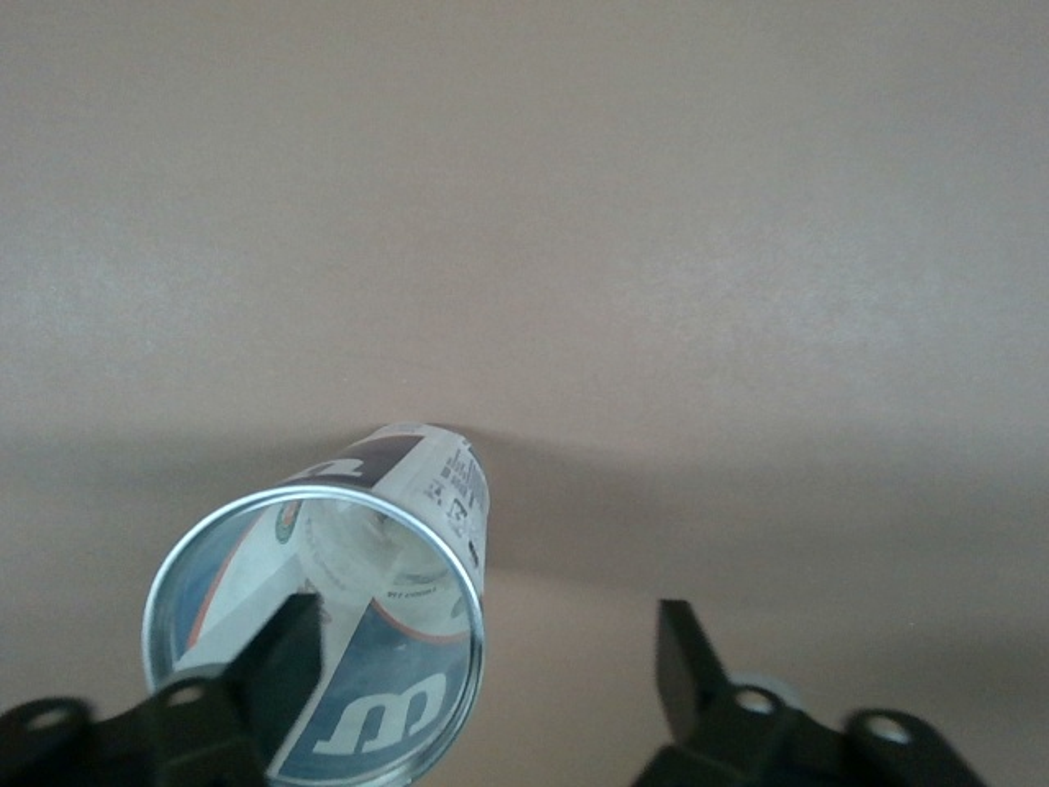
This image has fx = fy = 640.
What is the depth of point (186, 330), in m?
0.339
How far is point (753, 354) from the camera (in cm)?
35.6
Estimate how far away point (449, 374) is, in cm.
34.7
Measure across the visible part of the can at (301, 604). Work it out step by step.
Actual size ~ 7.8 cm
Endpoints: (146, 604), (481, 604)
Apparent size = 481 - 146 = 335 px
